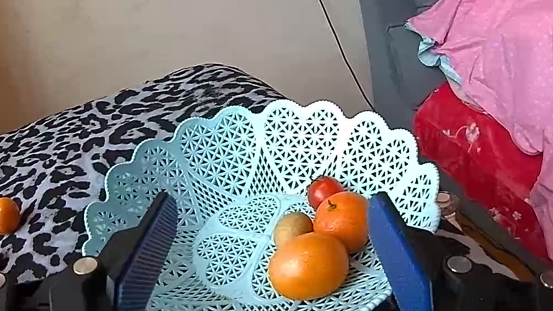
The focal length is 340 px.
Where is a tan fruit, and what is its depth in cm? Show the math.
Position in the image: (292, 226)
Opposite edges: (271, 236), (308, 217)
Apparent size = sqrt((308 - 271)**2 + (236 - 217)**2) = 42 px
Real size ~ 2.6 cm
Distance = focal length * real size / apparent size = 340 * 2.6 / 42 = 21.0 cm
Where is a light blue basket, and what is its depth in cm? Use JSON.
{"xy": [329, 130], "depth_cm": 27.2}
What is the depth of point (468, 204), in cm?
95.0
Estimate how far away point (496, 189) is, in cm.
80.1
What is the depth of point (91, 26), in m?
1.069
